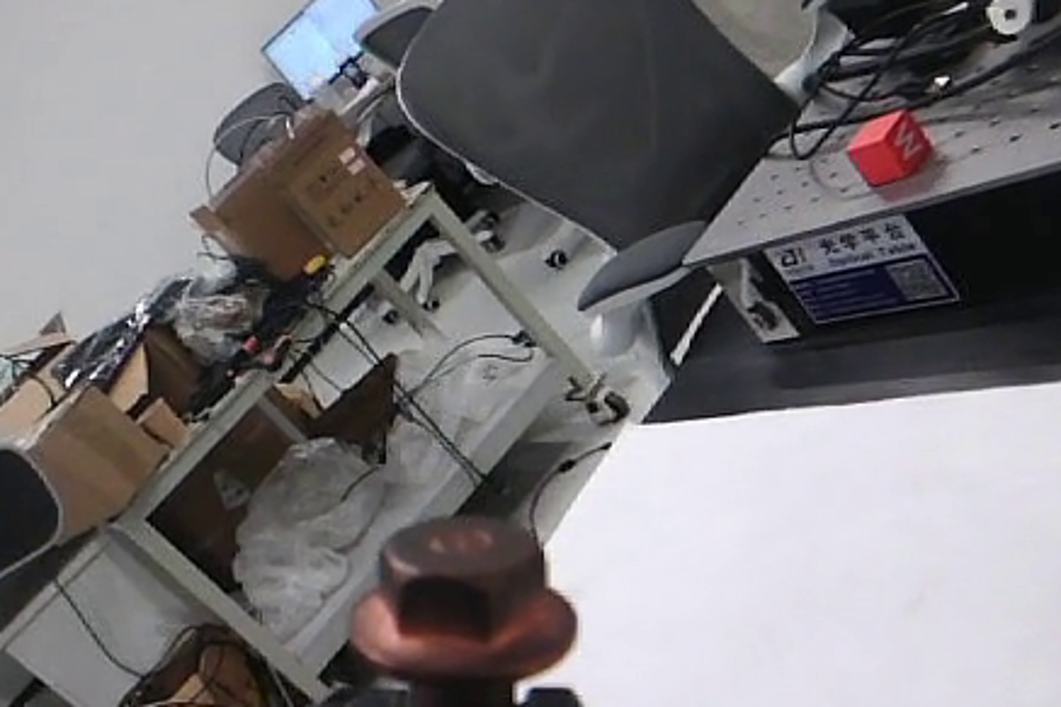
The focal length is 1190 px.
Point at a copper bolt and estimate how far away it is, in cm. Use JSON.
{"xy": [464, 618], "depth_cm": 9.8}
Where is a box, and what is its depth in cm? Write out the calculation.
Pixel: (93, 453)
Endpoints: (44, 417), (125, 507)
Apparent size = √((125 - 44)² + (507 - 417)²) = 121 px
Physical size ≈ 20.1 cm
Depth = focal length · physical size / apparent size = 1190 · 20.1 / 121 = 197.7 cm
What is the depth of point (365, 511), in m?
2.29
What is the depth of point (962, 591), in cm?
49.3
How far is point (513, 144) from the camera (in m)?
1.40
